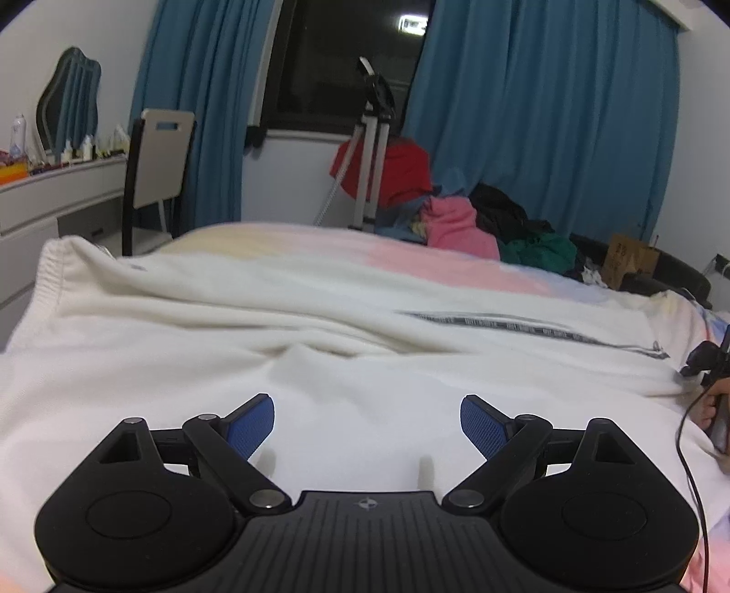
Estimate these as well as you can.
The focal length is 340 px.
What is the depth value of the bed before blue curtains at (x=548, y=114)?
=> 1.32 meters
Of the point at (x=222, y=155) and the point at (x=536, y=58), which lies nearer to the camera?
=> the point at (x=536, y=58)
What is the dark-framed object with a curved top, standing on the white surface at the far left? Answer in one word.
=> Mirror
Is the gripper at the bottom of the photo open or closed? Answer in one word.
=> Open
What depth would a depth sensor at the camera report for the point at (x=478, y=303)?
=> 0.50 meters
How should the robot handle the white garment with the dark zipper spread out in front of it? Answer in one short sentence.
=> Pinch the fabric gently and lift it slowly so the zipper doesn't snag.
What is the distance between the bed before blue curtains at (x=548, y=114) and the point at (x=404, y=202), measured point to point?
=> 0.92 meters
